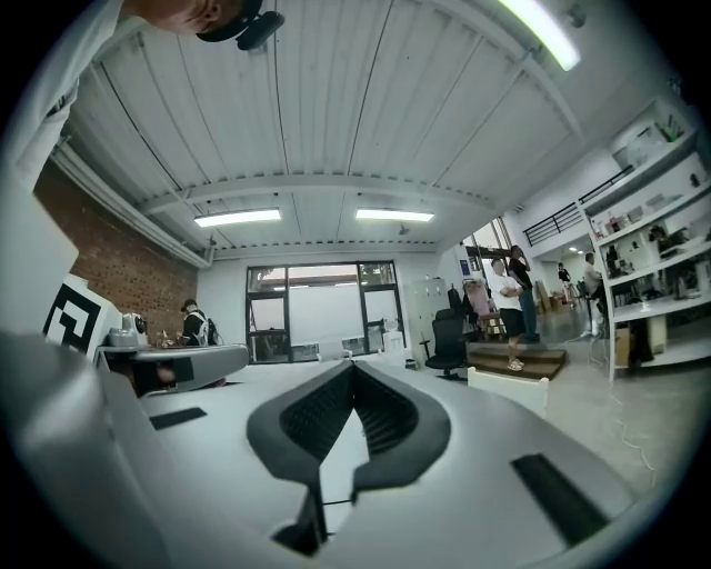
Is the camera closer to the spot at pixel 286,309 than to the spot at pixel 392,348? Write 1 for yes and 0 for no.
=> 0
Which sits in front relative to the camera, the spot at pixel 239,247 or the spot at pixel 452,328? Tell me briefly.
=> Looks like the spot at pixel 452,328.
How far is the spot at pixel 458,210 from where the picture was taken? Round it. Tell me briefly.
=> Close to 278 centimetres.
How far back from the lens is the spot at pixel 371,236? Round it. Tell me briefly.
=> Around 361 centimetres.
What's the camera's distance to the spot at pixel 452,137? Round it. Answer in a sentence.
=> It's about 138 centimetres away.
